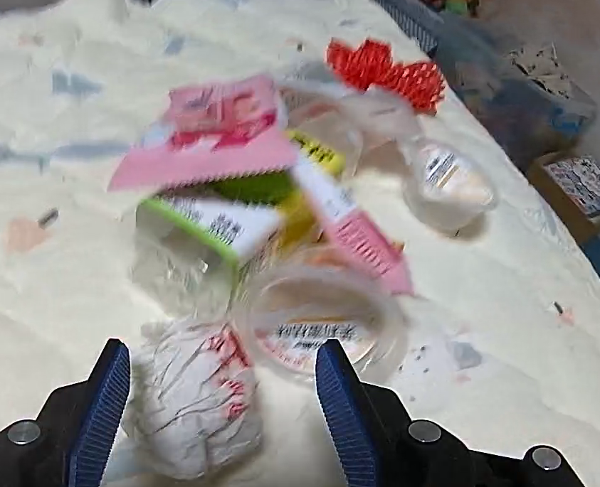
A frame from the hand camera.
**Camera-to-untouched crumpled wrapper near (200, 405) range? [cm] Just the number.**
12.4

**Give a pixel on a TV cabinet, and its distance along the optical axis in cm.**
TV cabinet not visible

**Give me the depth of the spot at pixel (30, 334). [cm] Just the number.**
16.1

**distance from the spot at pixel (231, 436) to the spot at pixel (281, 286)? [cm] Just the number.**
5.6

